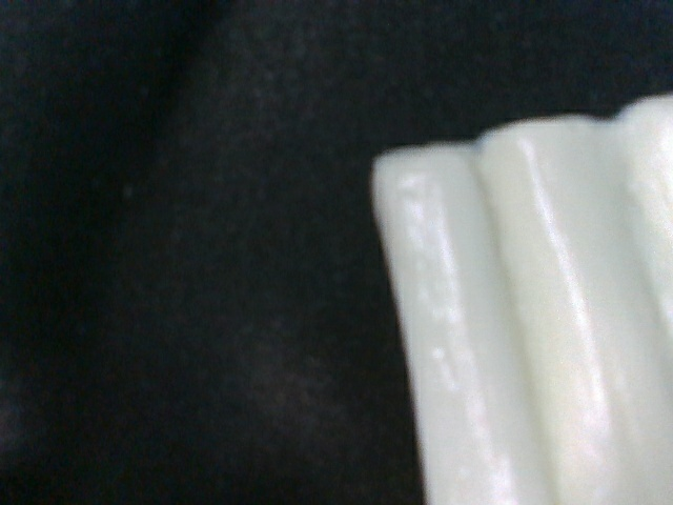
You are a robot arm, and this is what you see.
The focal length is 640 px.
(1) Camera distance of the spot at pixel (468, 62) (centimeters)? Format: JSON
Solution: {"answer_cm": 5.5}
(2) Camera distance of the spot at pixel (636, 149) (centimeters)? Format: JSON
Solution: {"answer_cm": 4.9}
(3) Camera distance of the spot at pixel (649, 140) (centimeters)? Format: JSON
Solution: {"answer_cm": 4.9}
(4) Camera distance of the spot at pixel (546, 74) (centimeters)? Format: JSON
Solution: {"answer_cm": 5.5}
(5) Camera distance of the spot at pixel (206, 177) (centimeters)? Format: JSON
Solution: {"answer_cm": 5.6}
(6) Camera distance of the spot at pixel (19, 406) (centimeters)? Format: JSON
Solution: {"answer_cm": 5.2}
